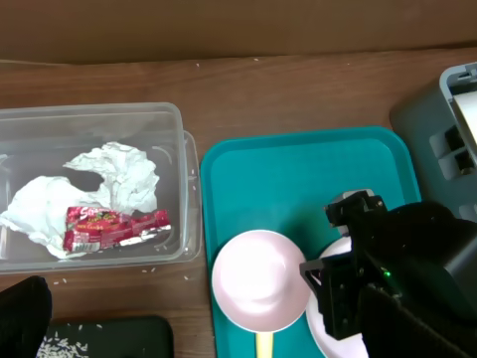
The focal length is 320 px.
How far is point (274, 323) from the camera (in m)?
0.386
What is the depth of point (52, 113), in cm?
39.4
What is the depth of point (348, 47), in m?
0.517
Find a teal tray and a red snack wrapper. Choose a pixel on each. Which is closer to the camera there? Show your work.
Teal tray: pixel (274, 175), depth ≈ 47.0 cm
Red snack wrapper: pixel (101, 229), depth ≈ 42.2 cm
Comparison: 42.2 < 47.0
Closer: red snack wrapper
